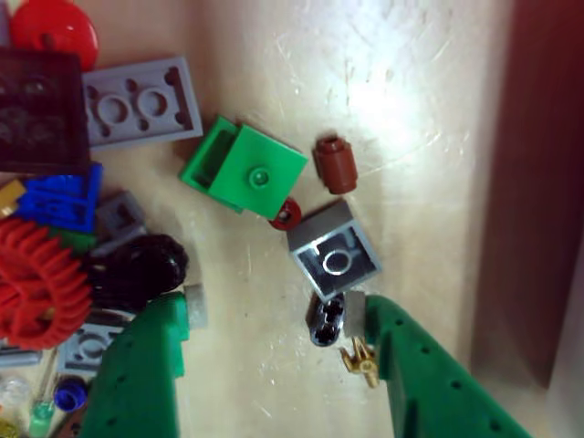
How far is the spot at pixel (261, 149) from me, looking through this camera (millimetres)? ~100 millimetres
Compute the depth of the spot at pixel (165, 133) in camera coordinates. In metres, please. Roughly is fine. ~0.10 metres
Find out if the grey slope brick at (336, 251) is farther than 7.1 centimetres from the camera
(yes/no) Yes
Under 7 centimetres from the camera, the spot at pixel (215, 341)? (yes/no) No
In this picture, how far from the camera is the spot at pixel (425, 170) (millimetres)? ~117 millimetres
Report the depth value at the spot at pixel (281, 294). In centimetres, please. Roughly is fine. ~13 centimetres
